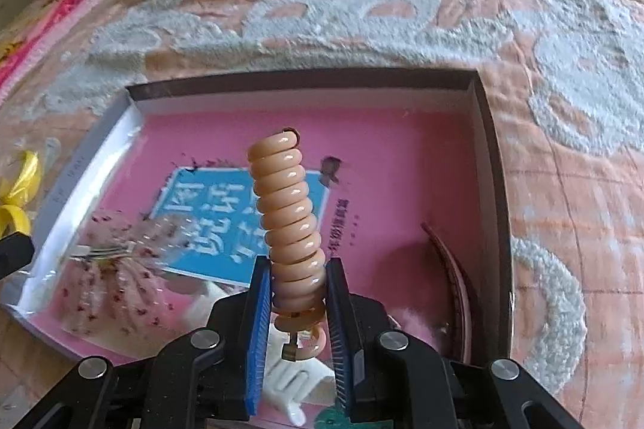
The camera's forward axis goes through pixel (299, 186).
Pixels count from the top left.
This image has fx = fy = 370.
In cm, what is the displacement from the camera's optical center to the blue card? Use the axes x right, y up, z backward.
(-5.3, -1.4, -24.5)

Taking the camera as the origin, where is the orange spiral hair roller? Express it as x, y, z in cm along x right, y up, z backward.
(-0.2, -1.8, -11.2)

